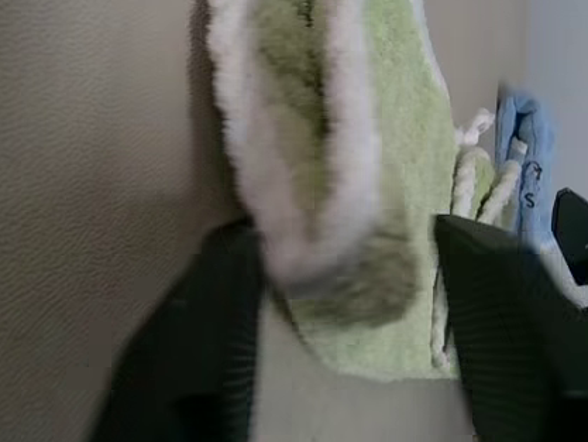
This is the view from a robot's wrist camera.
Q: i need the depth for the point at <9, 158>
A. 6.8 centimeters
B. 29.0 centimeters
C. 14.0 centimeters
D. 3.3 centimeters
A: A
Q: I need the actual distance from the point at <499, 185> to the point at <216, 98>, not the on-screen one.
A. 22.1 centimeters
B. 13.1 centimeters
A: A
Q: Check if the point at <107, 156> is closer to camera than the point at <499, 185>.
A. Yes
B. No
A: A
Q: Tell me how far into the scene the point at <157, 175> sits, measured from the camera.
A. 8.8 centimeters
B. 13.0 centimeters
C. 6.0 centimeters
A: A
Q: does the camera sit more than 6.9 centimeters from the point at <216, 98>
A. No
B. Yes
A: B
